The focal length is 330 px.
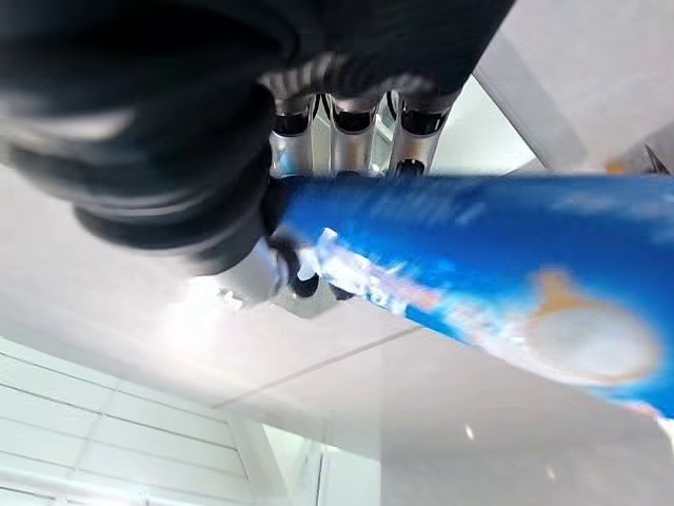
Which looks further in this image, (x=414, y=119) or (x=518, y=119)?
(x=518, y=119)

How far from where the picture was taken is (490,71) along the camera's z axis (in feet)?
1.357

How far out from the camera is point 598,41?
1.208ft

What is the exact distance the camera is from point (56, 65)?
3.7 centimetres

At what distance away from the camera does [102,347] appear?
1152 millimetres

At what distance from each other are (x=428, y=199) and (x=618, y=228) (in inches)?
2.38

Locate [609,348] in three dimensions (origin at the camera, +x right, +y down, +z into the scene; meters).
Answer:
(0.064, 0.018, 0.073)

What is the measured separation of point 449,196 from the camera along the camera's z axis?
6.7cm

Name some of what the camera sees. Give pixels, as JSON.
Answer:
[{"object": "tube", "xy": [504, 264]}]

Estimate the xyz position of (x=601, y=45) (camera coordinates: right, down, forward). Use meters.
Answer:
(0.321, -0.250, 0.370)

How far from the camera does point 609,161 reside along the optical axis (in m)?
0.471

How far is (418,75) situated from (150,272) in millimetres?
872

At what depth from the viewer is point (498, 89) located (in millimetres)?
428

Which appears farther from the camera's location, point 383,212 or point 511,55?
point 511,55

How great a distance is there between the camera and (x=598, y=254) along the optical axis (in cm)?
9.8

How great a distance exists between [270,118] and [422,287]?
5.1 centimetres

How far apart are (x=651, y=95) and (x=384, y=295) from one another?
0.525 meters
